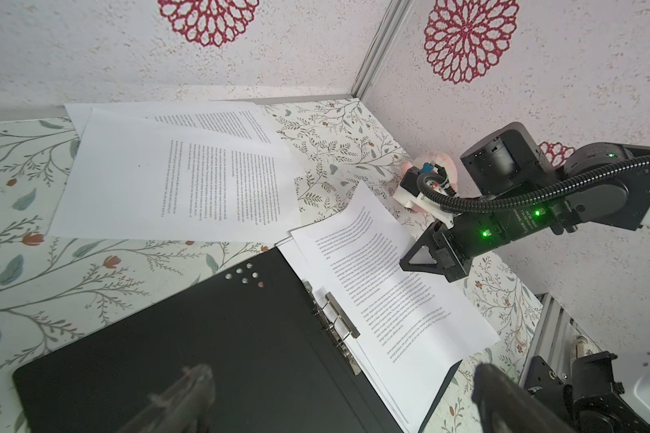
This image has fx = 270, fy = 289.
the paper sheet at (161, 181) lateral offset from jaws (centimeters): 26 to the left
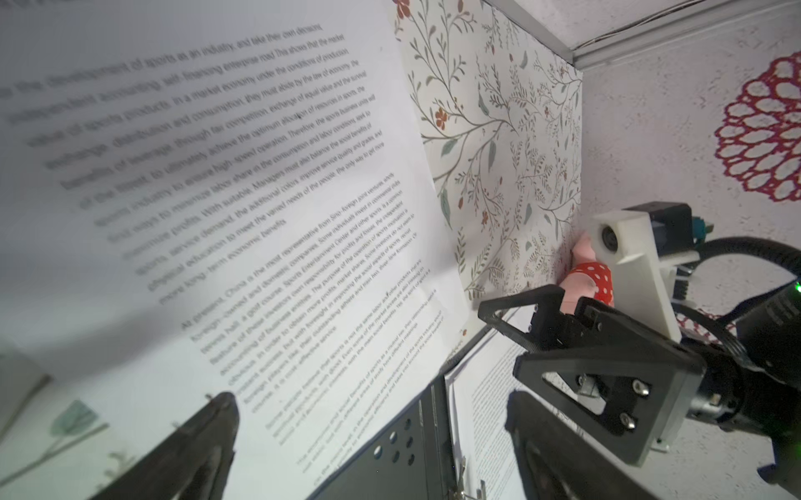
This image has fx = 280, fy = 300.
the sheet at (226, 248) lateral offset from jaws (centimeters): 6 to the left
